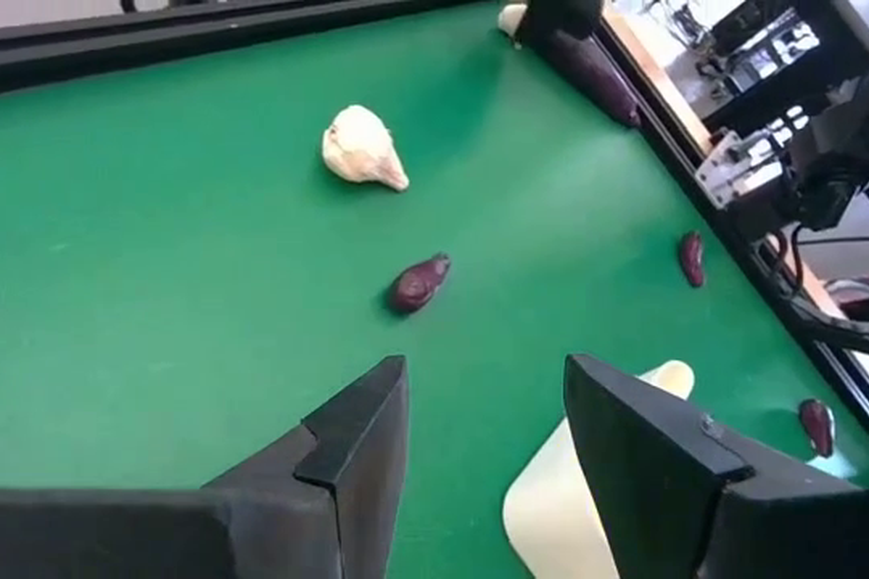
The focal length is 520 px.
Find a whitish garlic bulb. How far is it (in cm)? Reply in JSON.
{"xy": [361, 158], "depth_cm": 32.1}
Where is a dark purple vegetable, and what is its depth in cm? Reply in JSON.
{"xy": [815, 412], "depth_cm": 52.6}
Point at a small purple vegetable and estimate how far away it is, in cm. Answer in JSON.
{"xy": [419, 282], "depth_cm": 31.4}
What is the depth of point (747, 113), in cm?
115.8
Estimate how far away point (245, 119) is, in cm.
31.7
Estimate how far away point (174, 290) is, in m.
0.257
